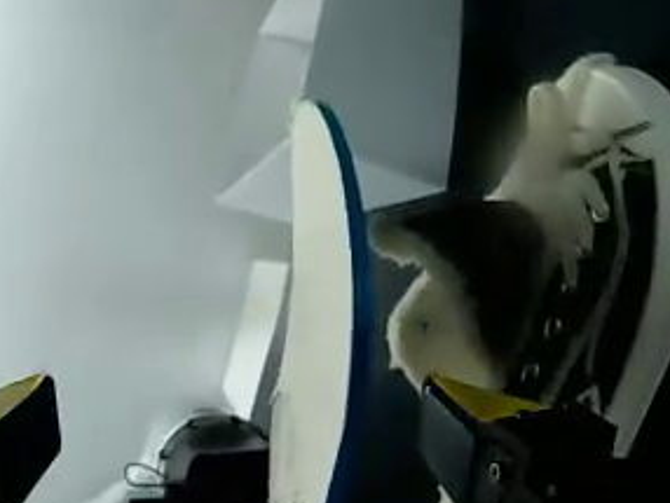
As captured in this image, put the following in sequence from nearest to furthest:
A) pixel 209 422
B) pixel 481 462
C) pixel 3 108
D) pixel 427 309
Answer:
1. pixel 481 462
2. pixel 427 309
3. pixel 209 422
4. pixel 3 108

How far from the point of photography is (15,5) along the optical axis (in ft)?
4.277

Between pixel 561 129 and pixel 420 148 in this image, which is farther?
pixel 420 148

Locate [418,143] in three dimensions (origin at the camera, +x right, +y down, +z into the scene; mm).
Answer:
(71, -88, 402)

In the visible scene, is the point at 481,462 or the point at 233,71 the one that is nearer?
the point at 481,462

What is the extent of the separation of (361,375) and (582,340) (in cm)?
9.7

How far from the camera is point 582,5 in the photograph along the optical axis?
281 mm

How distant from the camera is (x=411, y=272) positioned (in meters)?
0.436

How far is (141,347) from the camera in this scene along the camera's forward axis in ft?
4.929

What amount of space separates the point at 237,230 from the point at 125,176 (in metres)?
0.409

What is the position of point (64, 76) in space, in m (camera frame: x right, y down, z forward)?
(-0.879, -0.580, 1.385)

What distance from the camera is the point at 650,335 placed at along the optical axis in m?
0.177

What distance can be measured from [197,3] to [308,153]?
163.8cm

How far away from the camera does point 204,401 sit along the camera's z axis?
157.3 cm

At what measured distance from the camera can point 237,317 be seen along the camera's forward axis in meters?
1.608

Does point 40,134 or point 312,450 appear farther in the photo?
point 40,134

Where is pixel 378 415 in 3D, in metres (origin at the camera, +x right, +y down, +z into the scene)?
(0.041, 0.143, 0.418)

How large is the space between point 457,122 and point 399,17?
0.348 feet

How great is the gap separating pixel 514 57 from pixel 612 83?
0.176 m

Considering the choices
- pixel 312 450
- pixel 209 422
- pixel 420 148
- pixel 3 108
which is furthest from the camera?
pixel 3 108

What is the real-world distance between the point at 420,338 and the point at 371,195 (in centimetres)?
26.5

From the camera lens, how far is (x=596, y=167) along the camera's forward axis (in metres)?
0.186

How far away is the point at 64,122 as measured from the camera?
1.394 meters
